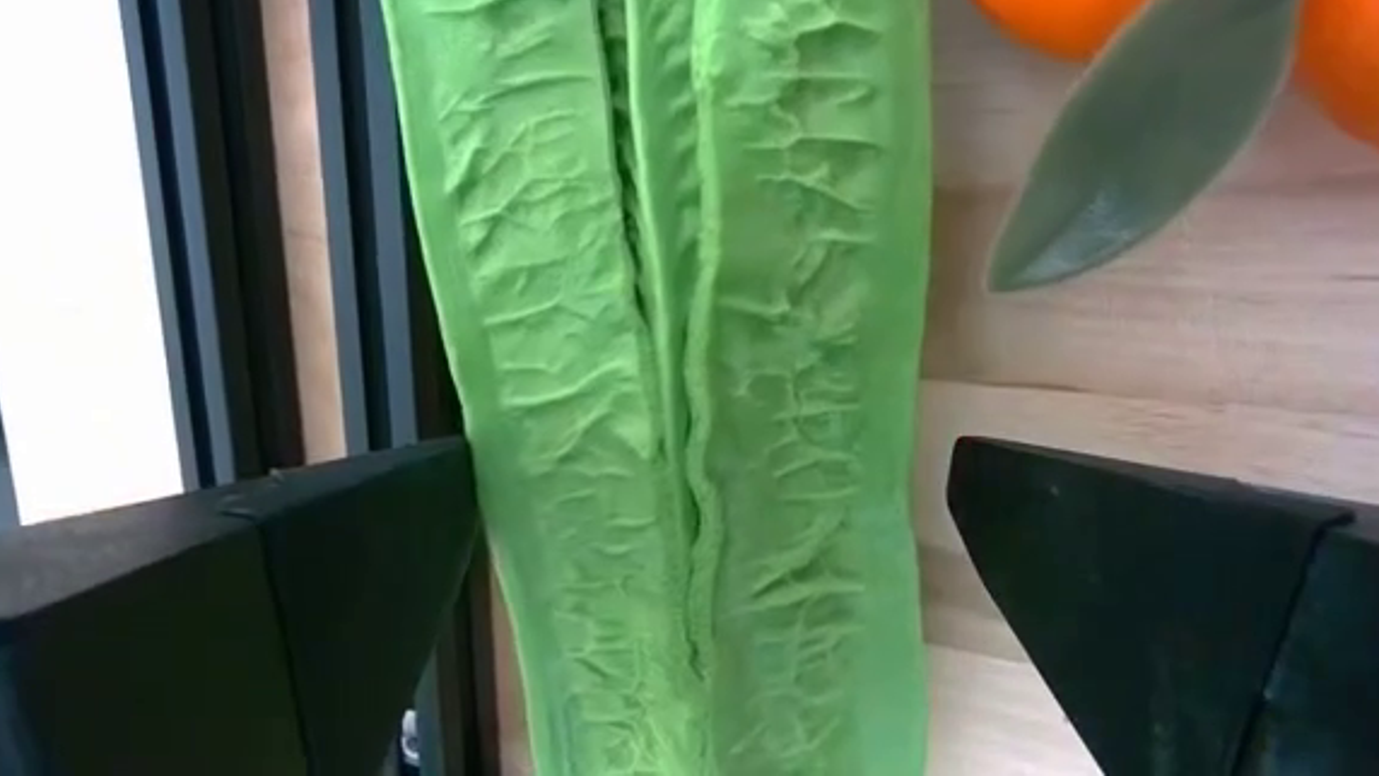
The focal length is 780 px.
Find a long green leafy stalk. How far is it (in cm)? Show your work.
Pixel: (683, 321)
Edge pixels: (444, 342), (919, 342)
Size in the image = 919 - 444 = 475 px
Physical size: about 5.9 cm
Depth = focal length * physical size / size in the image = 780 * 5.9 / 475 = 9.7 cm
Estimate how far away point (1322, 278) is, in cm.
9.7
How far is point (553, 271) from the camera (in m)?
0.095
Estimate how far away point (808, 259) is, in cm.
9.3
